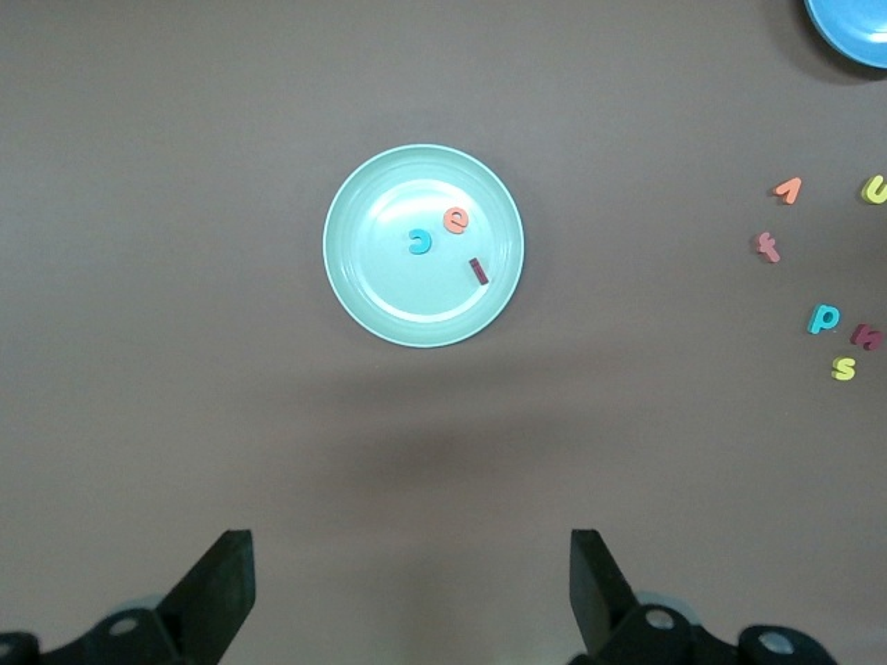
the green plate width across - 19.7cm
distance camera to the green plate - 55.4cm
